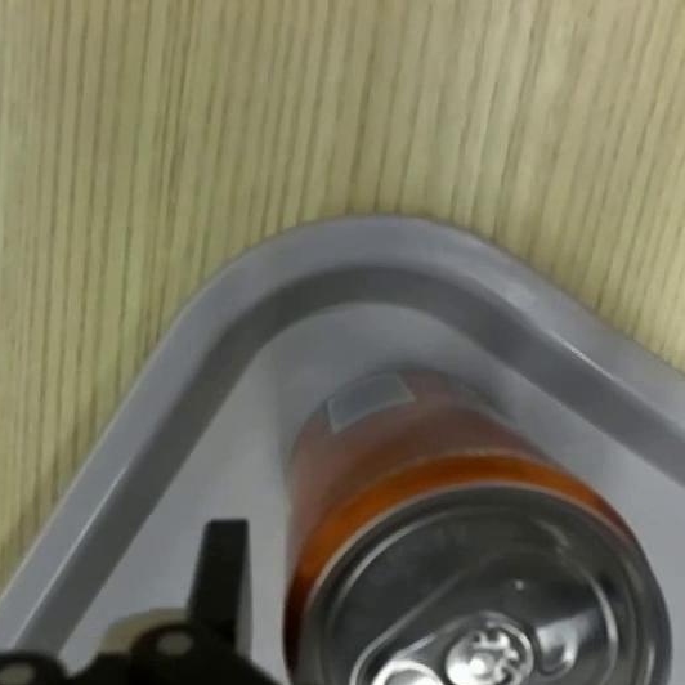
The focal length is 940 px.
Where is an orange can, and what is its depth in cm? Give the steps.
Pixel: (474, 609)
Edges: (290, 556), (647, 569)
Size in the image = sqrt((647 - 290)**2 + (569 - 556)**2) = 357 px
Real size ~ 5.5 cm
Depth = focal length * real size / size in the image = 940 * 5.5 / 357 = 14.5 cm
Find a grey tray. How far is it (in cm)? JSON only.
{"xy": [371, 294], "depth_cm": 22.7}
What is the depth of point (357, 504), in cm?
14.8
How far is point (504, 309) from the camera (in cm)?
22.3
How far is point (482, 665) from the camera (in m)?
0.14
